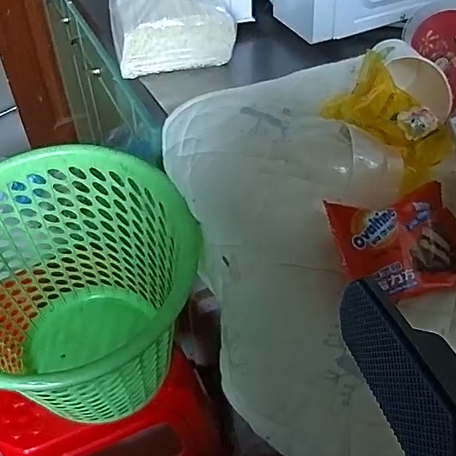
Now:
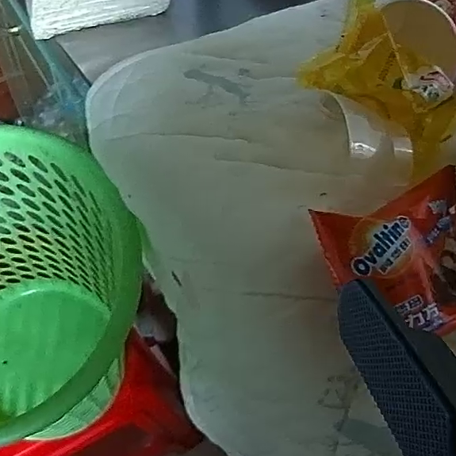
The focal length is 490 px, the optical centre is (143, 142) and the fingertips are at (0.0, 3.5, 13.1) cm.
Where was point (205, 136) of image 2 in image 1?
[253, 156]
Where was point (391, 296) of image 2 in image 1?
[378, 262]
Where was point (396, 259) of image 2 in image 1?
[384, 236]
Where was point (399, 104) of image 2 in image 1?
[395, 133]
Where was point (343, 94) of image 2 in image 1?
[354, 124]
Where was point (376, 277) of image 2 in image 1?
[368, 251]
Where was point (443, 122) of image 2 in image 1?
[433, 150]
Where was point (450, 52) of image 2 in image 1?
[442, 99]
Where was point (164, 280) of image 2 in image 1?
[214, 268]
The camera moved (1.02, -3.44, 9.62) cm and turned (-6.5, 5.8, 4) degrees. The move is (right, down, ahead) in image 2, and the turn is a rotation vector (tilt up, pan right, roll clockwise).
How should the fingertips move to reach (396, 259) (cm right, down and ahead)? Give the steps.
Match in image 1: (384, 236)
Lens distortion: noticeable, but triangulation still works here
Without the rotation = (384, 236) rotated by (6.5, -5.8, -4) degrees = (326, 162)
Shift in y = 162 - 259 = -97 px
Pixels from centre = 162 - 142 = 20 px
Depth = (focal length · move down - pixels from centre · move ahead) / shift = (490 · (-3.44) - 20 · 9.62) / (-97) = (-1685.6 - 192.4) / (-97) = -1878 / (-97) = 19.4 cm
Right of the camera ≈ 11.3 cm
Down from the camera ≈ 5.2 cm
From the fingertips = (right, down, depth) - fingertips = (11.3, 5.2, 19.4) - (0.0, 3.5, 13.1) = (11.3, 1.7, 6.3) cm
Between the fingers? no
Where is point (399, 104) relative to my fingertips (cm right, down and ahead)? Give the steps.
Match in image 1: (395, 133)
Lens distortion: too large to triangulate
Depth by eye ≈ 22.7 cm
Right of the camera ≈ 13.1 cm
Down from the camera ≈ -2.0 cm
From the fingertips = (right, down, depth) - fingertips = (13.1, -2.0, 22.7) - (0.0, 3.5, 13.1) = (13.1, -5.5, 9.6) cm
Between the fingers? no
